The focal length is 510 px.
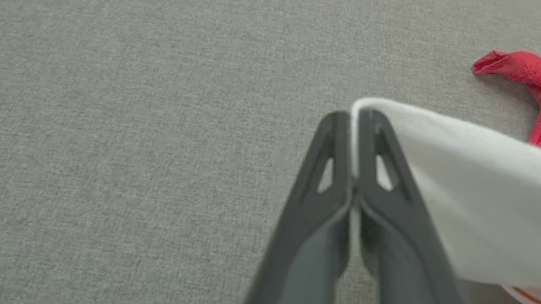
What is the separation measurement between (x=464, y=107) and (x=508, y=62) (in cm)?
4.5

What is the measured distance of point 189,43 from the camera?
326 millimetres

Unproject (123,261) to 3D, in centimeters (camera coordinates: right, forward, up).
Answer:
(-6.6, 24.6, -4.9)

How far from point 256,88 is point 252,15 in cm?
7.0

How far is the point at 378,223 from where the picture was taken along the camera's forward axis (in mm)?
78

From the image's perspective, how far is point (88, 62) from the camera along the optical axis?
1.028 feet

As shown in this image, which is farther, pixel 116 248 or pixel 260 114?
pixel 260 114

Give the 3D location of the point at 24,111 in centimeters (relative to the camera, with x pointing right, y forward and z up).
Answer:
(-13.3, 28.9, 2.3)

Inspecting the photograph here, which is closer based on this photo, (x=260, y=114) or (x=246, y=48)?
(x=260, y=114)

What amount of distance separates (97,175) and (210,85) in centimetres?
8.2

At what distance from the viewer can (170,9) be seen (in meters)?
0.346

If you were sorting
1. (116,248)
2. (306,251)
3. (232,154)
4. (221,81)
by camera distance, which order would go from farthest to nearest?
(221,81), (232,154), (116,248), (306,251)

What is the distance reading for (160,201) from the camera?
262 millimetres

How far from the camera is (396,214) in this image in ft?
0.252

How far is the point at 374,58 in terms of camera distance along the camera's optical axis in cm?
33.4

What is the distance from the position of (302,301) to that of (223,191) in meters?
0.202

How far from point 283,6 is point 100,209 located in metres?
0.190

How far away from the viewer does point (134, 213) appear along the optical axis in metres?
0.258

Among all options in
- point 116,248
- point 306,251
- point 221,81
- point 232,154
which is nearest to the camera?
point 306,251

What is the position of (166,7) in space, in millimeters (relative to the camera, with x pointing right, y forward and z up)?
(-71, 347, 100)

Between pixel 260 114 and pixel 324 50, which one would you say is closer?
pixel 260 114

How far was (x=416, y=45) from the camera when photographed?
34.5 centimetres

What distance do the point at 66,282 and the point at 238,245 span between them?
76 mm
